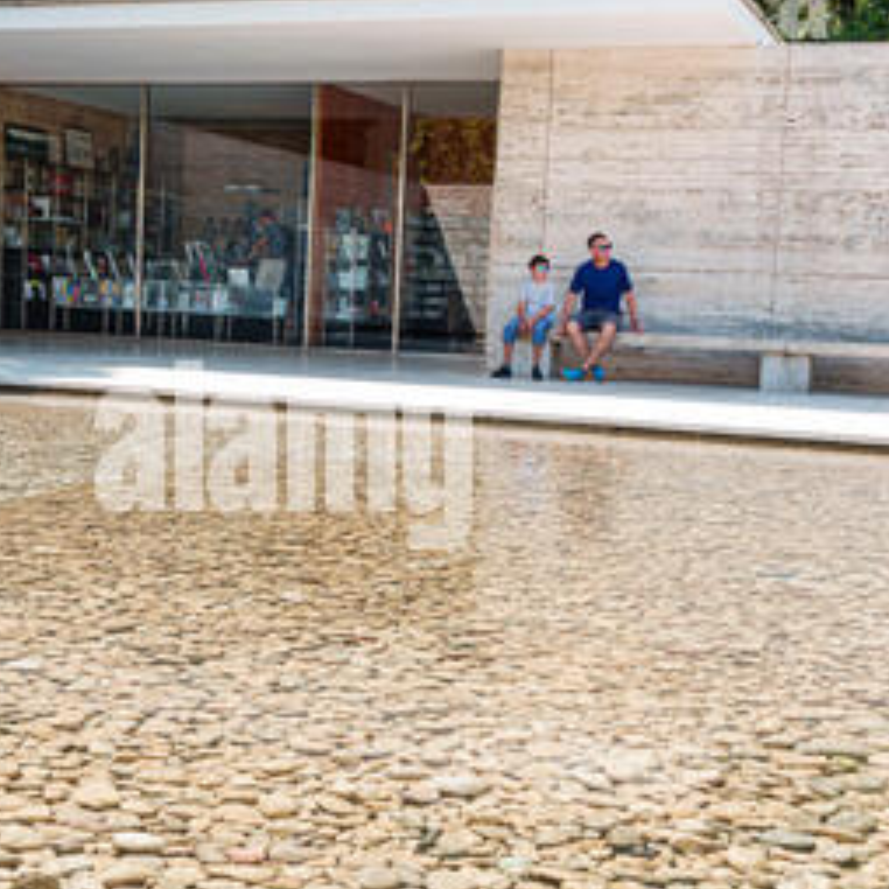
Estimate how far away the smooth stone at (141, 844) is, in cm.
316.8
